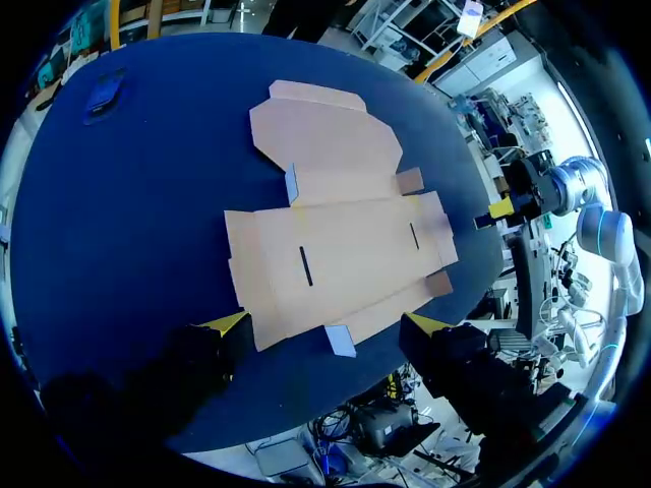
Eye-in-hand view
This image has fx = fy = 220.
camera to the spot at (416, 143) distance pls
40.3 cm, roughly.
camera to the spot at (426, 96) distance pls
54.6 cm, roughly.
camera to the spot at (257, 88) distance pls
25.6 cm, roughly.
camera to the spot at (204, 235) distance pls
19.0 cm, roughly.
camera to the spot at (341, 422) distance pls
78.7 cm, roughly.
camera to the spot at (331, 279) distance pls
24.2 cm, roughly.
